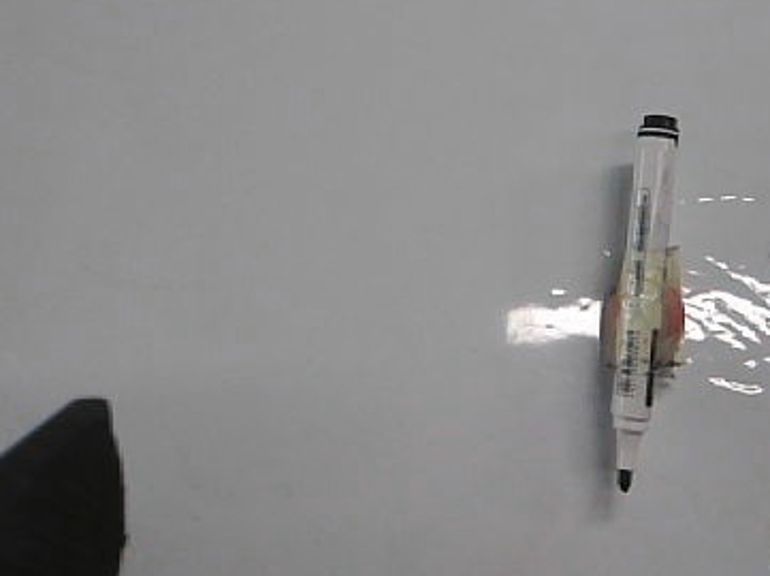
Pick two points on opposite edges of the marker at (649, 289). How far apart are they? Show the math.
True size ~ 13.1 cm
Opposite edges: (635, 471), (664, 116)
Apparent size = sqrt((664 - 635)**2 + (471 - 116)**2) = 356 px
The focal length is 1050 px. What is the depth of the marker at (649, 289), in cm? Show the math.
Distance = focal length * true size / apparent size = 1050 * 13.1 / 356 = 38.6 cm
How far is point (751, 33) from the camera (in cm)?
42.8
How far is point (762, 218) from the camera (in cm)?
41.5
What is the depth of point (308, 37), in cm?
42.5
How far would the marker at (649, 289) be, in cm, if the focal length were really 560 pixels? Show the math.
Distance = focal length * true size / apparent size = 560 * 13.1 / 356 = 20.6 cm
